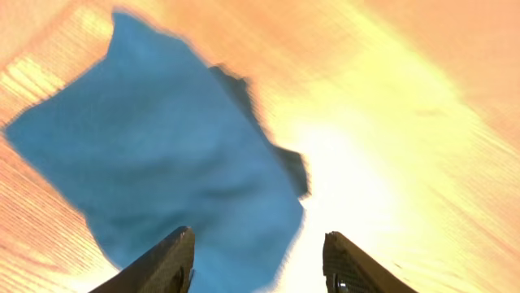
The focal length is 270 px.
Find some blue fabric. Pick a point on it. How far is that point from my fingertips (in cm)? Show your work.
Where the fingertips would meet: pixel (258, 240), depth: about 9.5 cm
Blue fabric: pixel (143, 142), depth: about 32.7 cm
Ahead = object depth - fingertip depth = 32.7 - 9.5 = 23.2 cm
Right of the fingertips: about -14.5 cm
Down from the fingertips: about -3.9 cm
Distance = sqrt(ahead^2 + right^2 + down^2) = sqrt(23.2^2 + (-14.5)^2 + (-3.9)^2) = 27.6 cm
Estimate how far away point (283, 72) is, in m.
0.39
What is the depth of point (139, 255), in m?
0.32
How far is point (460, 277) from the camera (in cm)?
41.1
